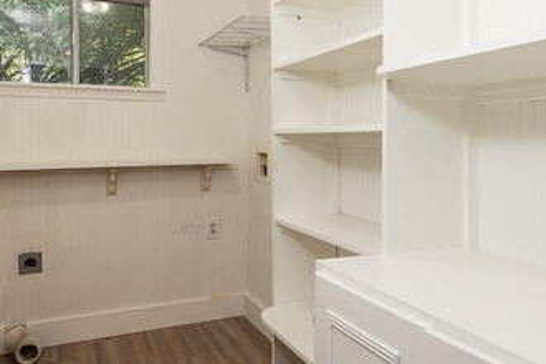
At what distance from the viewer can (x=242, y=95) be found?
3314 millimetres

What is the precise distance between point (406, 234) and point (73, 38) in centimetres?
248

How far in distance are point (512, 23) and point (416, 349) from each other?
2.85 ft

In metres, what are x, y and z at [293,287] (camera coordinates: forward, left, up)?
(2.30, -0.10, -0.47)

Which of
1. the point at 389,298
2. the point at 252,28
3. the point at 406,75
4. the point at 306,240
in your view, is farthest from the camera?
the point at 252,28

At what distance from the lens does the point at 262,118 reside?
10.1 feet

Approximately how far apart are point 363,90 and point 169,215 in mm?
1645

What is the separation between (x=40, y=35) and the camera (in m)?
2.91

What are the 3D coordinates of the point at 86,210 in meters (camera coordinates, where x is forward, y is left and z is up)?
(3.01, 1.11, -0.16)

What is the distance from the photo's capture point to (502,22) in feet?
4.17

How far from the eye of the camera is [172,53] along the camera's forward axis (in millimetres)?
3133

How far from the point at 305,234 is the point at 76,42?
192 cm

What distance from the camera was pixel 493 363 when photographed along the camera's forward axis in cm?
77

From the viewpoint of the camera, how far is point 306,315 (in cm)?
216

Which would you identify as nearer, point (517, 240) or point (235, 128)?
point (517, 240)

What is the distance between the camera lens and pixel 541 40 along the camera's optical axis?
0.81 meters

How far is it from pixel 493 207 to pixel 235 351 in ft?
6.26

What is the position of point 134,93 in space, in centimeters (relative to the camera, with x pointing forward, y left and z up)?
(305, 85, 56)

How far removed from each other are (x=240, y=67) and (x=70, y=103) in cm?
109

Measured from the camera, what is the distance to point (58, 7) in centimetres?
294

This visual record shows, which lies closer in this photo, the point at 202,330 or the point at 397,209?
the point at 397,209

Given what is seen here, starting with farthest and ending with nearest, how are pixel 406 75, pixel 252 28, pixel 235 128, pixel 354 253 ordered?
pixel 235 128
pixel 252 28
pixel 354 253
pixel 406 75

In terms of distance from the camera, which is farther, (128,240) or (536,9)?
(128,240)
